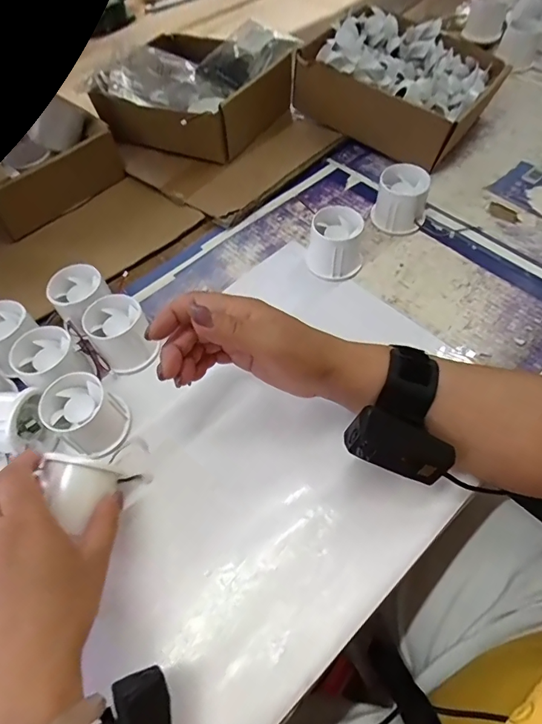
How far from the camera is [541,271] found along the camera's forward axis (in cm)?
44.8

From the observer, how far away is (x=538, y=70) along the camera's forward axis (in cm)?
66.0

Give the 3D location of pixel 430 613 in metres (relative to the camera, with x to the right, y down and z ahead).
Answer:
(0.159, 0.251, 0.440)

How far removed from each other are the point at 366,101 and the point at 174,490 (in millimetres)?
475

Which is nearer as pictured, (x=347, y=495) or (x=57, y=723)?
(x=57, y=723)

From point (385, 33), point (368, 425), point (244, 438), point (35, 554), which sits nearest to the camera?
point (35, 554)

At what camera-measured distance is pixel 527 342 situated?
404 mm

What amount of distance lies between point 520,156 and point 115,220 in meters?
0.510

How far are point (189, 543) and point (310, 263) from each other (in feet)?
0.937

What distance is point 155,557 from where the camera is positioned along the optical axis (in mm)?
337

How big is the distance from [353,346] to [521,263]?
25.6cm

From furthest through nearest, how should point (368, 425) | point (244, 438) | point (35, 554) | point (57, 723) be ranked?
point (244, 438) → point (368, 425) → point (35, 554) → point (57, 723)

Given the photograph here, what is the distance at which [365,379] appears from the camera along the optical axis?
30.5cm

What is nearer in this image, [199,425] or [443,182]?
[199,425]

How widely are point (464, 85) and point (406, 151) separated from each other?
0.417ft

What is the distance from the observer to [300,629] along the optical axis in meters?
0.295

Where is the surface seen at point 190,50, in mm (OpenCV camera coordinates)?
(-118, -457, 652)

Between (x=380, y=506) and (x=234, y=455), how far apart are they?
0.410 feet

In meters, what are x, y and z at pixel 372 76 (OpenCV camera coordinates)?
(0.118, -0.330, 0.512)

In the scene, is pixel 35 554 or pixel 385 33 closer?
pixel 35 554

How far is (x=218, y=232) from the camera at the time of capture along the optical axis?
0.501 m

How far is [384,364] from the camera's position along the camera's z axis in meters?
0.310

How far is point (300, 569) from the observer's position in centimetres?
31.6
